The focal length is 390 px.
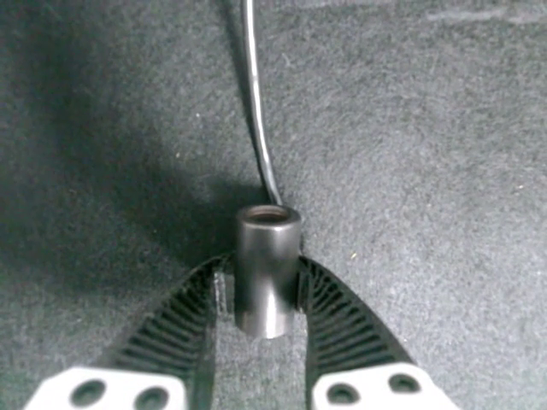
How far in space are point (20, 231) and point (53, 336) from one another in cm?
3.7

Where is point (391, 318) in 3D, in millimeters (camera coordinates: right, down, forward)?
(42, 41, 135)

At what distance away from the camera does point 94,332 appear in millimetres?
130

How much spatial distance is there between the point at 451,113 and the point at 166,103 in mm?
91

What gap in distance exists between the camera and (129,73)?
0.389 feet

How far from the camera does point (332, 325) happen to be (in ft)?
0.31

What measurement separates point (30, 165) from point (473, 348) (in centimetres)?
16.0

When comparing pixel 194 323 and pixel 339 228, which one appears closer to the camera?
pixel 194 323

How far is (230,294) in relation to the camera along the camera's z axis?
11.3 cm

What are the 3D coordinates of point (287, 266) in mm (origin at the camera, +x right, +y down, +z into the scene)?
(5, 19, 107)

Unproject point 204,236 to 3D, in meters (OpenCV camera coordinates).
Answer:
(-0.021, 0.012, 0.127)

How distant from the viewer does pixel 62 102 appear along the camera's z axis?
0.12 meters

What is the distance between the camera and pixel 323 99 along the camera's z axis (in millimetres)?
122

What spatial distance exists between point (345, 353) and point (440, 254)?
64 mm

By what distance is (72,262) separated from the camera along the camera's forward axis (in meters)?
0.13

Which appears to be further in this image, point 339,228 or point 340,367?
point 339,228

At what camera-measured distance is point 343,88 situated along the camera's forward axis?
0.401ft

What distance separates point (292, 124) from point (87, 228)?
0.241 feet

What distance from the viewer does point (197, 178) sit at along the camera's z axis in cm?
12.4

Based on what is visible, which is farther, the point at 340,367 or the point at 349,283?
the point at 349,283

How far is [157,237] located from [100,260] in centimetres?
2.0
